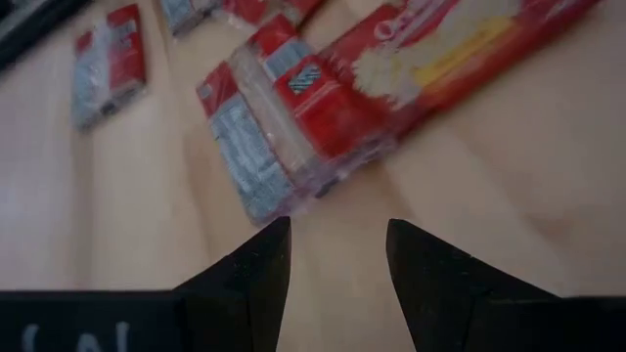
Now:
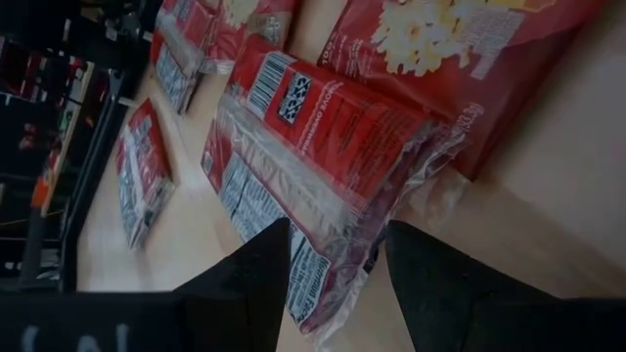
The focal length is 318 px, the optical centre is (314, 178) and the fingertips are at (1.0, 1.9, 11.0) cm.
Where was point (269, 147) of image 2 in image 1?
[272, 102]
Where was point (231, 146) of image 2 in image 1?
[237, 89]
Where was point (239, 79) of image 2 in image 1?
[259, 43]
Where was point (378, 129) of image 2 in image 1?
[351, 123]
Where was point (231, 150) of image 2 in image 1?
[235, 91]
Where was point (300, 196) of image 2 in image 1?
[286, 143]
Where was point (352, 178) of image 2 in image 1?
[328, 145]
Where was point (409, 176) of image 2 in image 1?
[358, 154]
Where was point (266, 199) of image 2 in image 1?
[257, 136]
